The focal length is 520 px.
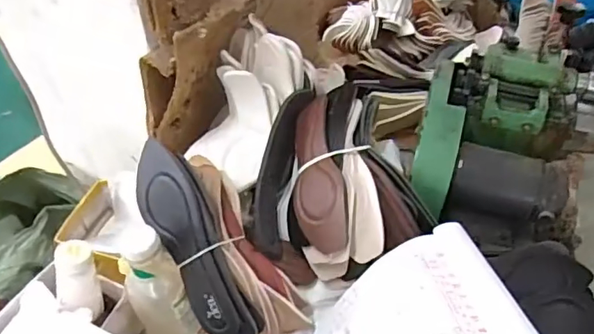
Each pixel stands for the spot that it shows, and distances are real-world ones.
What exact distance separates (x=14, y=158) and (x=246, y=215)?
1.010 m

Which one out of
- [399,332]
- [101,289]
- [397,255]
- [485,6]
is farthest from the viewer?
[485,6]

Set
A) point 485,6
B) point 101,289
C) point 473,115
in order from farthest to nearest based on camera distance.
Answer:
point 485,6 → point 473,115 → point 101,289

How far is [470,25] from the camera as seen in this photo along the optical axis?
5.288 ft

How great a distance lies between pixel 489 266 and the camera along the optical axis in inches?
22.87

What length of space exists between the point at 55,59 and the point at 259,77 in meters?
0.336

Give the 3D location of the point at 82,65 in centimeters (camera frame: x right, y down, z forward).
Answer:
(-34.6, -16.4, 87.1)

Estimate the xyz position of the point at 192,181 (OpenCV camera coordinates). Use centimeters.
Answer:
(-11.9, 1.7, 60.3)

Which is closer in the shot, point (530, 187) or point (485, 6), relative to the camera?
point (530, 187)

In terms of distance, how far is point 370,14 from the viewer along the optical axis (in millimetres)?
1487

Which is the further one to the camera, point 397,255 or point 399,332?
point 397,255

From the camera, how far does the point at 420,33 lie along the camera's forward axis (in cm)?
149.2

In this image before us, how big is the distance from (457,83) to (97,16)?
53.0cm

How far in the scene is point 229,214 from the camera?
63.8 cm

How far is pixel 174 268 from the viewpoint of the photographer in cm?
60.5

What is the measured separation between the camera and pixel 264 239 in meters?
0.675

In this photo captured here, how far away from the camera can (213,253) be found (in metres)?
0.581

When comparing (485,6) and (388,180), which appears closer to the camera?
(388,180)

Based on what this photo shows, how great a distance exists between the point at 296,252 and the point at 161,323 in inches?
7.51

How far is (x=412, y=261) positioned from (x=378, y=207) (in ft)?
0.285

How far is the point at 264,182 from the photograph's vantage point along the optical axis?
27.70 inches

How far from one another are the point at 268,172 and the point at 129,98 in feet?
1.149

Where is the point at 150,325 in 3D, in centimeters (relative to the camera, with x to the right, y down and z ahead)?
(-18.1, 19.7, 65.1)
